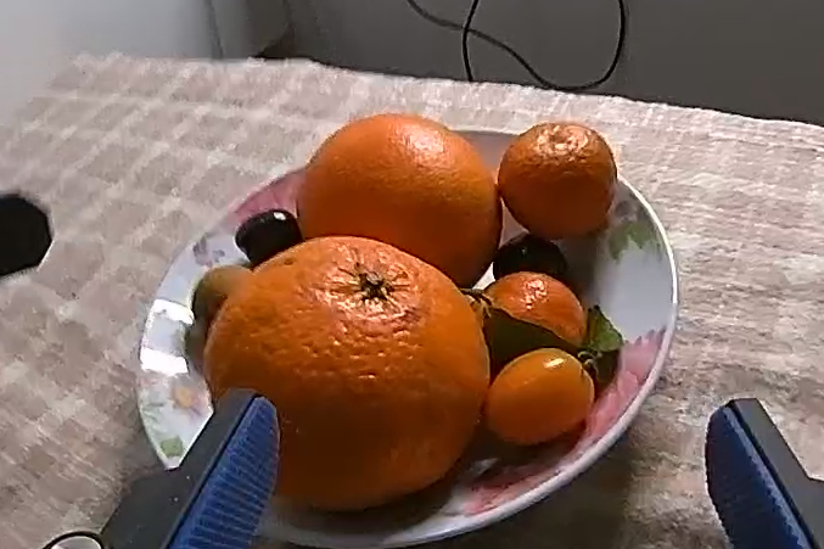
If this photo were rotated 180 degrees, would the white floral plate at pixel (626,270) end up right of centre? no
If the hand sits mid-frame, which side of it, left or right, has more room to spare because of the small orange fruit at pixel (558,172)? left
